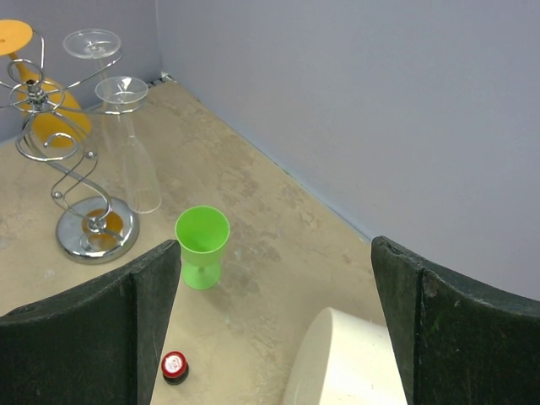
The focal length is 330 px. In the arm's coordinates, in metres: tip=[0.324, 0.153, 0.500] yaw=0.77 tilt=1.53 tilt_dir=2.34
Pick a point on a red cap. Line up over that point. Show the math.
Red cap: at (173, 363)
Spot straight below the gripper: (215, 391)
Offset right in the image ≈ -0.067 m
Offset up in the image ≈ 0.026 m
Image right, in the arm's axes = (cos(yaw), sin(yaw)) = (cos(0.77), sin(0.77)) = (0.718, 0.696)
Image up, in the arm's axes = (-sin(yaw), cos(yaw)) = (-0.696, 0.718)
Move = offset right × image right + offset up × image up = -0.067 × (0.718, 0.696) + 0.026 × (-0.696, 0.718) = (-0.066, -0.028) m
New position = tip + move = (0.324, 0.153) + (-0.066, -0.028) = (0.258, 0.125) m
Distance to move = √((-0.066)² + (-0.028)²) = 0.072 m
Lined up before moving (within 0.02 m)? 0.072 ≥ 0.02, so no
